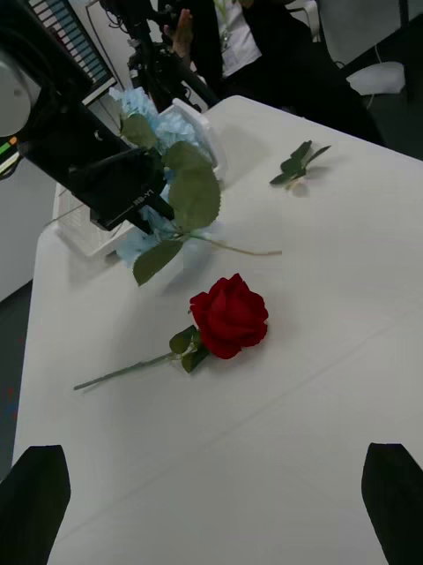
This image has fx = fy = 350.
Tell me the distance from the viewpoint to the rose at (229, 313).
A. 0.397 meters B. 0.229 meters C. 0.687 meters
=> A
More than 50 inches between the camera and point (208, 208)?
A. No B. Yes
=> A
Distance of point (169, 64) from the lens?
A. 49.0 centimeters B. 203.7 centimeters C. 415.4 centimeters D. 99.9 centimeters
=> D
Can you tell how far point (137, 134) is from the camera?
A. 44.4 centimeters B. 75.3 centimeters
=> B
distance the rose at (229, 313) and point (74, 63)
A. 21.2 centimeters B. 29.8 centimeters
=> B
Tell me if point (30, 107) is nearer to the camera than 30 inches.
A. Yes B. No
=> A
